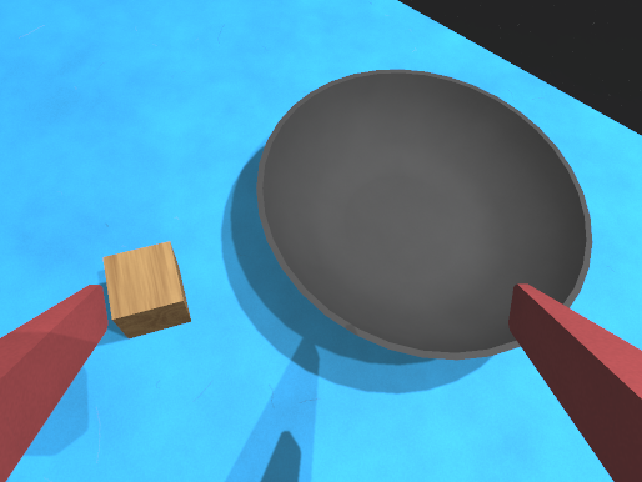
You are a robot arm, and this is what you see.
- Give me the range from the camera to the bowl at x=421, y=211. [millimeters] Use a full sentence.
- The range from the camera to the bowl at x=421, y=211 is 280 millimeters.
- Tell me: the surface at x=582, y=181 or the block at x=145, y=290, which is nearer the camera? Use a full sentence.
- Of the surface at x=582, y=181 and the block at x=145, y=290, nearest the camera position is the block at x=145, y=290.
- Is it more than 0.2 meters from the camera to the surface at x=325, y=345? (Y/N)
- Y.
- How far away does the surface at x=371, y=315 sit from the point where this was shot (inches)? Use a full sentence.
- Along the camera's viewing axis, the surface at x=371, y=315 is 9.3 inches out.
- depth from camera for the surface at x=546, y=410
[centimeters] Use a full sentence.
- The range from the camera to the surface at x=546, y=410 is 24.2 centimeters.
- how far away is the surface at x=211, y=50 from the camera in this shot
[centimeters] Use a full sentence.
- The surface at x=211, y=50 is at a depth of 32.5 centimeters.
